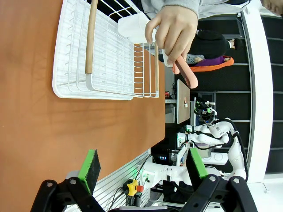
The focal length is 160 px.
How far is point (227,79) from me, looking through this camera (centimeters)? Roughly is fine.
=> 420 cm.
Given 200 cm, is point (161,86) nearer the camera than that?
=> Yes.
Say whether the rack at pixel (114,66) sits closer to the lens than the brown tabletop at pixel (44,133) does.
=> No.
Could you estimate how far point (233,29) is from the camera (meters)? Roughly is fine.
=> 4.14 m.
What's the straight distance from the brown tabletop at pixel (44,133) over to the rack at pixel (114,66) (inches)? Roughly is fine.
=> 15 in.
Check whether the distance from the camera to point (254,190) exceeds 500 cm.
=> No.
